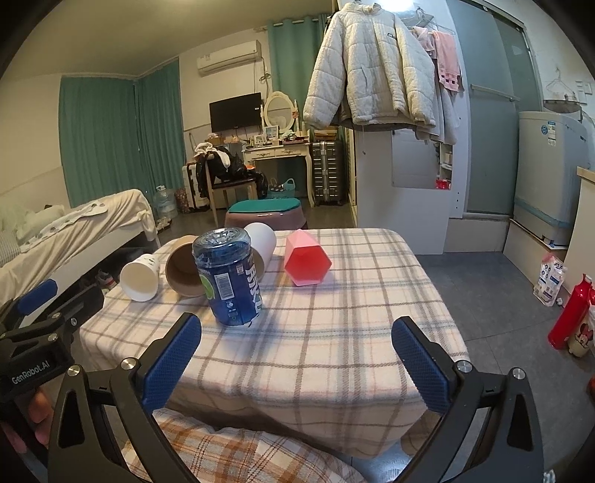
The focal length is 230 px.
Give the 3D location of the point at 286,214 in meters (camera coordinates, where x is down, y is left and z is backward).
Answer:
(-0.134, 0.041, -0.864)

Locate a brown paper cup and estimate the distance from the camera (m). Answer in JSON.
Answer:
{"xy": [182, 269], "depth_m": 0.372}

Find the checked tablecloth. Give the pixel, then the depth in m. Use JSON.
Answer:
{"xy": [335, 316], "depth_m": 0.273}

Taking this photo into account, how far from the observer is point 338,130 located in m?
2.186

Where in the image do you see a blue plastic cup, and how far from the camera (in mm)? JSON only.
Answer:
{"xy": [228, 277], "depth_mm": 243}

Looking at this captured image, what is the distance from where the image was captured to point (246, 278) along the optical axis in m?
0.257

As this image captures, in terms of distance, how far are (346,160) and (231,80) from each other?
1.873m

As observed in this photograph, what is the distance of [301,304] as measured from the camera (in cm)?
30.1

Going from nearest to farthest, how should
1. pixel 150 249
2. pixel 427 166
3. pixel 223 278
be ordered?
pixel 223 278, pixel 427 166, pixel 150 249

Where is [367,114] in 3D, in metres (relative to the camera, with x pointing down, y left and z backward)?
(-0.610, -0.317, -0.873)

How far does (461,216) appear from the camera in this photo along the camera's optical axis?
48.13 inches

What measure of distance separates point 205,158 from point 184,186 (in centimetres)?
157.9

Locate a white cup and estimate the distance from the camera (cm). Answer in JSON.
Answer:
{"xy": [141, 277], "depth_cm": 31.6}

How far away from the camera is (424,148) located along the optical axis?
1.214 meters

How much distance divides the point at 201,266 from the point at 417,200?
1.296 metres

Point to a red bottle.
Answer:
(569, 312)

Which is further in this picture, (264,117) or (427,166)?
(264,117)

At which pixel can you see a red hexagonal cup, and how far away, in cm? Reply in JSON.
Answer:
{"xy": [307, 262], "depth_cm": 32.4}

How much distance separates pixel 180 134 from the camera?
2.776m

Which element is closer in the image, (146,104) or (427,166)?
(427,166)

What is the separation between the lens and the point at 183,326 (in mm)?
91

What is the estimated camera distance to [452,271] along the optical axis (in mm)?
1142

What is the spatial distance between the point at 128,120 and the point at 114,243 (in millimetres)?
2712
